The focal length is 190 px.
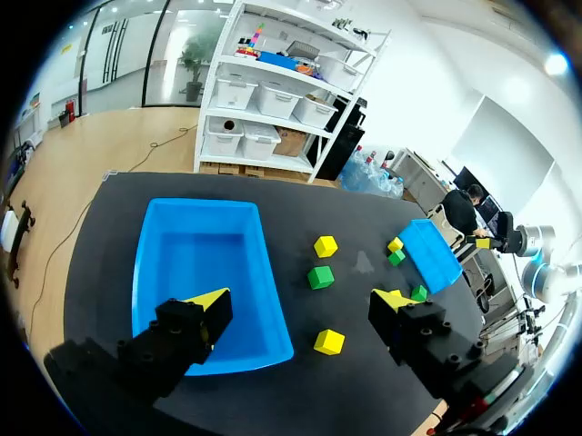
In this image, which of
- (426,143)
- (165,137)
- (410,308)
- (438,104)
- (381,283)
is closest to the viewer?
(410,308)

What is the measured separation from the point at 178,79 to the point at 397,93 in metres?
2.922

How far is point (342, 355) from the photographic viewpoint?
247 mm

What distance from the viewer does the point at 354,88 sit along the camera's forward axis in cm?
143.4

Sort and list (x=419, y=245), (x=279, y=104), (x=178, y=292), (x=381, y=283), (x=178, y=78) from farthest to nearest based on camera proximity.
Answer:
(x=178, y=78)
(x=279, y=104)
(x=419, y=245)
(x=381, y=283)
(x=178, y=292)

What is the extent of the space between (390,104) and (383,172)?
3.196 feet

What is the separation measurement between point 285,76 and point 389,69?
125.4 centimetres

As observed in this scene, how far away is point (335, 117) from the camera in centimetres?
159.1

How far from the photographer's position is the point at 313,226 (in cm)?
42.1

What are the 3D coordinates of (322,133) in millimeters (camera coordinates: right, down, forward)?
(193, -771, 1522)

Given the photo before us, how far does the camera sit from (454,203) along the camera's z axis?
131.6 cm

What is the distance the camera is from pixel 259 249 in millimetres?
249

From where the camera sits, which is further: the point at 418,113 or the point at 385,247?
the point at 418,113

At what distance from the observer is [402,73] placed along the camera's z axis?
155.0 cm

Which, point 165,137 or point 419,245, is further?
point 165,137

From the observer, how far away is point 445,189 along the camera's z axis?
177.7cm

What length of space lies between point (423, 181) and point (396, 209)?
8.452ft

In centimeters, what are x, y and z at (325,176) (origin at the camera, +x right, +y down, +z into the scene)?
(27.7, -50.4, 206.5)

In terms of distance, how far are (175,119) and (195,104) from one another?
0.514m

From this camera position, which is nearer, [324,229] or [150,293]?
[150,293]

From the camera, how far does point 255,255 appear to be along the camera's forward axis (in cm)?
26.1

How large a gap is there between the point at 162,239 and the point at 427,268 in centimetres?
62.2

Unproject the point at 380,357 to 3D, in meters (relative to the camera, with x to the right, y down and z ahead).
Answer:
(0.146, 0.246, 0.261)
